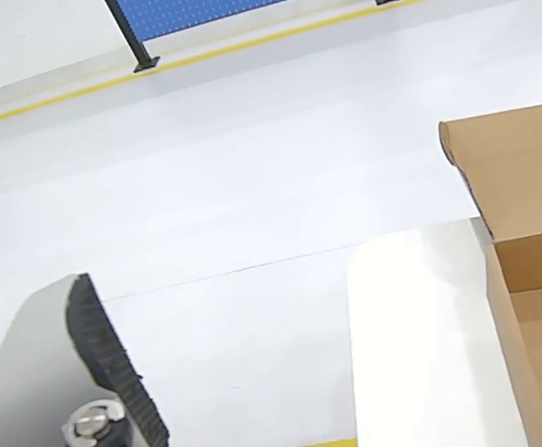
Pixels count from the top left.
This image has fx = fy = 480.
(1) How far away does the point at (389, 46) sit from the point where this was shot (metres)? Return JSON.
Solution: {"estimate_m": 2.25}
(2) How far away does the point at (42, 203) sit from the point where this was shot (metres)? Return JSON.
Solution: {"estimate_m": 2.19}
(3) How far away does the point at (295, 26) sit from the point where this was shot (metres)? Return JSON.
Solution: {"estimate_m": 2.76}
